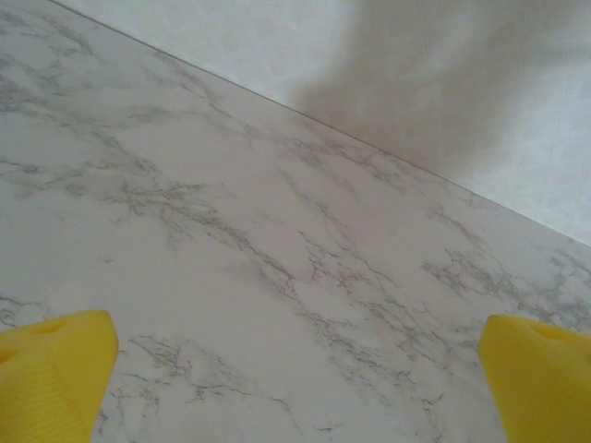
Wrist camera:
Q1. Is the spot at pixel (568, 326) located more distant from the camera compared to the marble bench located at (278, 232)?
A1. yes

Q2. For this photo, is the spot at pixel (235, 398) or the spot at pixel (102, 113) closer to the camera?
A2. the spot at pixel (235, 398)

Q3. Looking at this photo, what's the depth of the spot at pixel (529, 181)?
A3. 51.2 cm

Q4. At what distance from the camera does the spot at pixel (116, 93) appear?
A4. 38.3 cm

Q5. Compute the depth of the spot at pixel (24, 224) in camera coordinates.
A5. 27.9 cm

